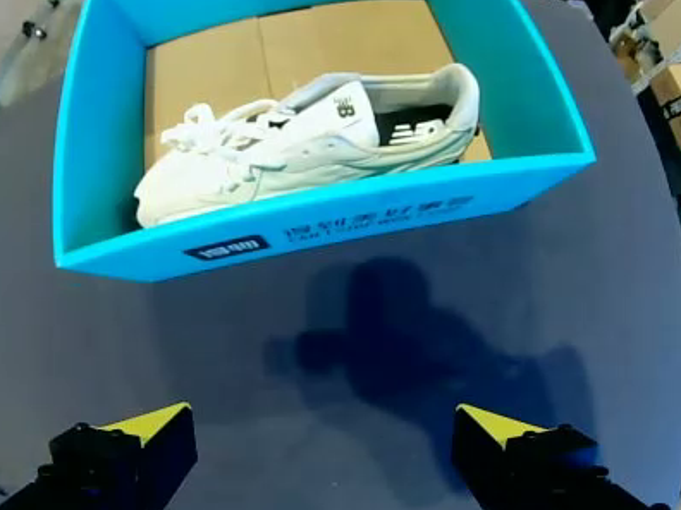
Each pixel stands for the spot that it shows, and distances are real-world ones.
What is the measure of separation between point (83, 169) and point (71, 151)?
0.060 feet

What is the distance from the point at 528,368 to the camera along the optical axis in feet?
1.04

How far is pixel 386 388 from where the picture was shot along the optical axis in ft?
1.02

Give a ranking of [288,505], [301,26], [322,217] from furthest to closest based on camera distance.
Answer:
[301,26]
[288,505]
[322,217]

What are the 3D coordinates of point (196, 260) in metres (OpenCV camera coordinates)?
(-0.111, 0.003, 0.265)

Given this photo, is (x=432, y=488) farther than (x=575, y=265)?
No

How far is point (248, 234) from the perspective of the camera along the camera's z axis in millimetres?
227

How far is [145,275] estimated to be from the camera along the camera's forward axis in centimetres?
27.7

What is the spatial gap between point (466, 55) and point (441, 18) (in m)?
0.07

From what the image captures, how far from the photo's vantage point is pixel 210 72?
1.139ft

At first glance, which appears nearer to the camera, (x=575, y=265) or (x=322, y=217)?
(x=322, y=217)

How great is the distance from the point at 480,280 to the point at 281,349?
0.20 meters

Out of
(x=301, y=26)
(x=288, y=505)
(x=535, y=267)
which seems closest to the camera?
(x=288, y=505)

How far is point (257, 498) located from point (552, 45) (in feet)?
2.16

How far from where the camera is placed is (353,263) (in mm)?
326

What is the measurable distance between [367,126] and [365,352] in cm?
19.4

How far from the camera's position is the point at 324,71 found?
35.2 cm

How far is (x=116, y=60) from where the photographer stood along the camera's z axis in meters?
0.28

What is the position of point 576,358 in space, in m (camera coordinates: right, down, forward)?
(0.256, 0.106, 0.318)

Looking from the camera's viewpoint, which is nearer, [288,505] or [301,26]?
[288,505]

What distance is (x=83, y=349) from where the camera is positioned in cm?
30.7

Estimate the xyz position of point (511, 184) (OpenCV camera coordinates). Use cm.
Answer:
(11.9, -5.0, 22.9)

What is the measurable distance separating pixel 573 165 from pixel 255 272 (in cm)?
27.4
